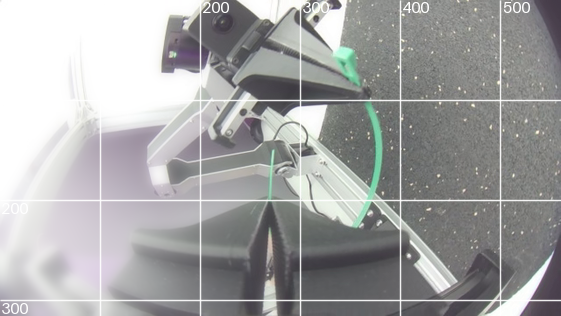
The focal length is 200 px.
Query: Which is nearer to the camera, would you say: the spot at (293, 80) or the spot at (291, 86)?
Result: the spot at (293, 80)
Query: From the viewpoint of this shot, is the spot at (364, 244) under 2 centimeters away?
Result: no
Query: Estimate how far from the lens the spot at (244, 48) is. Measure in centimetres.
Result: 14 centimeters
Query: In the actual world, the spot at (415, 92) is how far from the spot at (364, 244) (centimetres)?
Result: 32 centimeters
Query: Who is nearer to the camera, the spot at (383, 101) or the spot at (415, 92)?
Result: the spot at (415, 92)
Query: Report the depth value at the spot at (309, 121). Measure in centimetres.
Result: 56 centimeters
